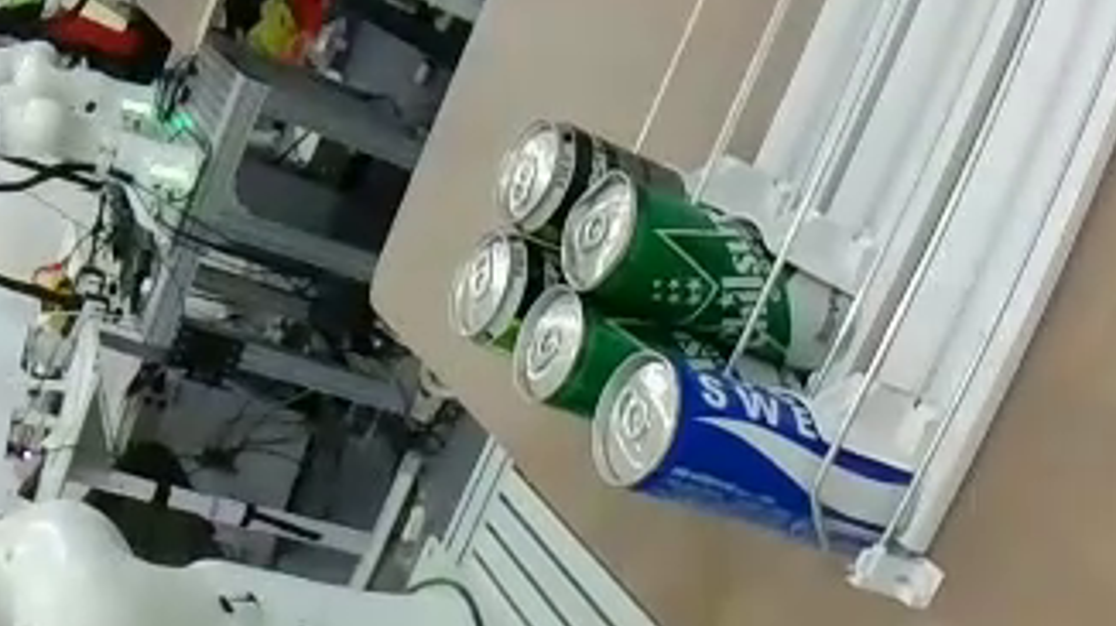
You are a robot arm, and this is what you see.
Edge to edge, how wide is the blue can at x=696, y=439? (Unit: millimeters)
51 mm.
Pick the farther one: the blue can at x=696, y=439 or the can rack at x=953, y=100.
The can rack.
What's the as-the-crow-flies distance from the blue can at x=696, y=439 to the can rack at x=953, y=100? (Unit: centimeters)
23 cm.
